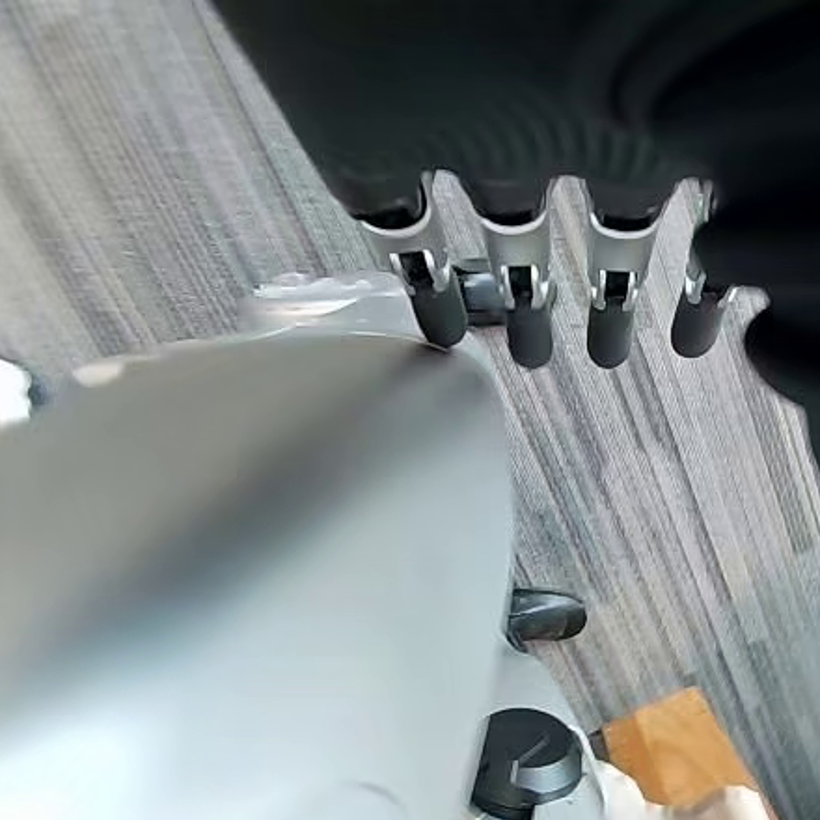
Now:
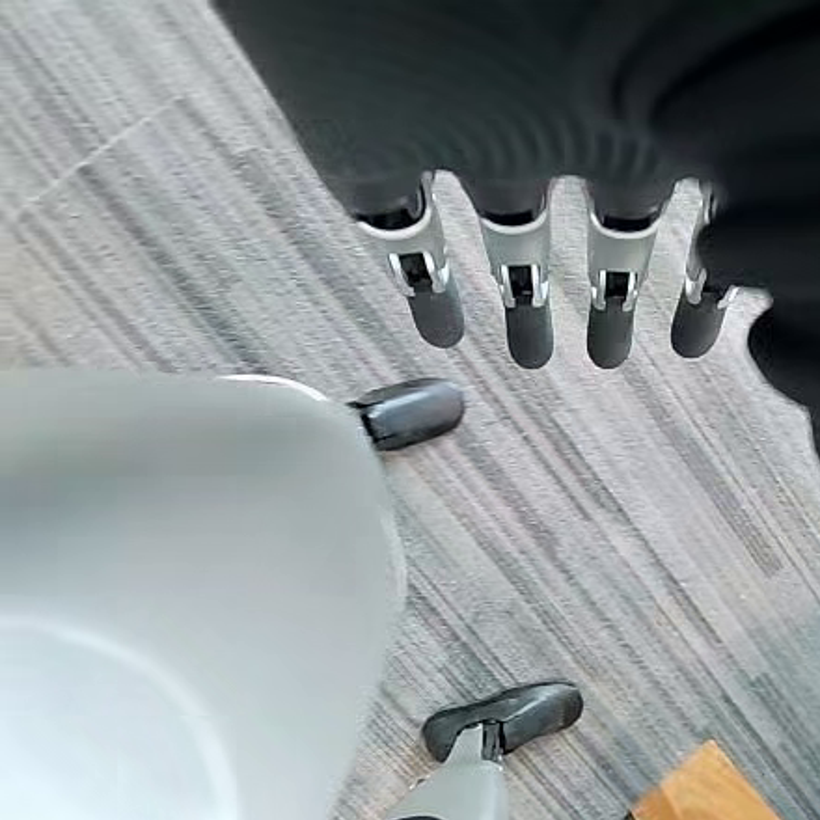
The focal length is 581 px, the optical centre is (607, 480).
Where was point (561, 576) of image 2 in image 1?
[600, 497]
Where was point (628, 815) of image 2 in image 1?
[598, 731]
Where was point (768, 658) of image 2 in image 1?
[770, 628]
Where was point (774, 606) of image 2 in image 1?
[791, 582]
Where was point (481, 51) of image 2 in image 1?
on the gripper
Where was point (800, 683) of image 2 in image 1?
[792, 658]
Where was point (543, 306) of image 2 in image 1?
on the gripper
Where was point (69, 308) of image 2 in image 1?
[190, 89]
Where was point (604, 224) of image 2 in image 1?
on the gripper
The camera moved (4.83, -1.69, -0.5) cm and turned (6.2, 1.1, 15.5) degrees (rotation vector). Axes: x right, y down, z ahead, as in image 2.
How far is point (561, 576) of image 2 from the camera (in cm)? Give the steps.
Same point in image 1: (600, 497)
Lens distortion: small
Without the rotation = (600, 497) rotated by (-6.2, -1.1, -15.5) degrees = (602, 562)
Parallax in x = 602 - 561 = 41 px
Pixels from centre = 602 - 607 = -5 px
Depth = (focal length * move right - pixels from centre * move ahead) / parallax = (581 * 4.83 - (-5) * (-0.5)) / 41 = (2806.23 - 2.5) / 41 = 2803.73 / 41 = 68.4 cm
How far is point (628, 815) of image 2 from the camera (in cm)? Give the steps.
Same point in image 1: (598, 731)
Lens distortion: small
Without the rotation = (598, 731) rotated by (-6.2, -1.1, -15.5) degrees = (666, 803)
Parallax in x = 666 - 628 = 38 px
Pixels from centre = 666 - 607 = 59 px
Depth = (focal length * move right - pixels from centre * move ahead) / parallax = (581 * 4.83 - 59 * (-0.5)) / 38 = (2806.23 - (-29.5)) / 38 = 2835.73 / 38 = 74.6 cm
